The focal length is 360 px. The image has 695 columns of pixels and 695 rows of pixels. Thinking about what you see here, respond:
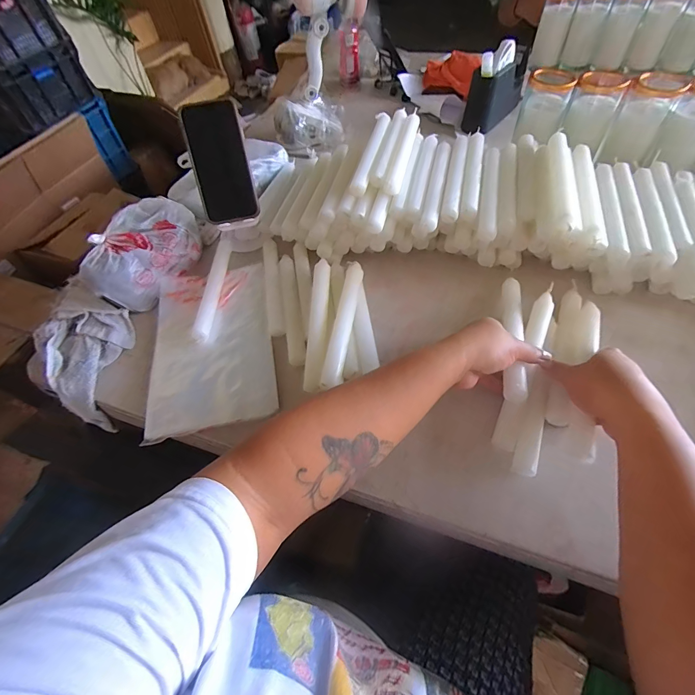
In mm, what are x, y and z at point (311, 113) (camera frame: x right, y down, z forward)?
(-77, -496, 767)

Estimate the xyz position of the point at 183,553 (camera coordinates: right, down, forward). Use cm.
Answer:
(-9.6, 12.1, 21.3)

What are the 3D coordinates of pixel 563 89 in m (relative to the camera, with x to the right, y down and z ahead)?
(0.343, -0.408, 0.572)

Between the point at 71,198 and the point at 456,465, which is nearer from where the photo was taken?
the point at 456,465

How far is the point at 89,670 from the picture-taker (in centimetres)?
16.0

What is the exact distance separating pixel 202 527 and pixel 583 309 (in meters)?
0.470

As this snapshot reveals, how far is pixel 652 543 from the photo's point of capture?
24.8cm

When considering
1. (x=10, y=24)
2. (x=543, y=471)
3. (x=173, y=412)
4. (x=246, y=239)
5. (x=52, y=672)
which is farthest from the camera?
(x=10, y=24)

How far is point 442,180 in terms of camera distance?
1.686ft

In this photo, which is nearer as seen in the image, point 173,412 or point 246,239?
point 173,412

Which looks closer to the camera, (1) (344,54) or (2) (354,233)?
(2) (354,233)

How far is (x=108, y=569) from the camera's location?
0.655 ft

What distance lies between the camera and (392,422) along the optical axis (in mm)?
307

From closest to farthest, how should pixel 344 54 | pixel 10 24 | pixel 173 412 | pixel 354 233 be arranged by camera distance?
pixel 173 412
pixel 354 233
pixel 344 54
pixel 10 24

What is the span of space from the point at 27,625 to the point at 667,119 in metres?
0.903

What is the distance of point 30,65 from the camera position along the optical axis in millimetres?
1469

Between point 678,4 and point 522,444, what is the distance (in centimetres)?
110.2

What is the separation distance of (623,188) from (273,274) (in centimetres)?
50.6

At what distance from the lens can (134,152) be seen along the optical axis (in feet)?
7.135

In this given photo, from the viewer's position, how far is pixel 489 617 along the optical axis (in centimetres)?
42.5

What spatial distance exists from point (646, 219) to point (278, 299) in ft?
1.588

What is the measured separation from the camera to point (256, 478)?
26.5 cm

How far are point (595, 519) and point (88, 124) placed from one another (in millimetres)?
2173
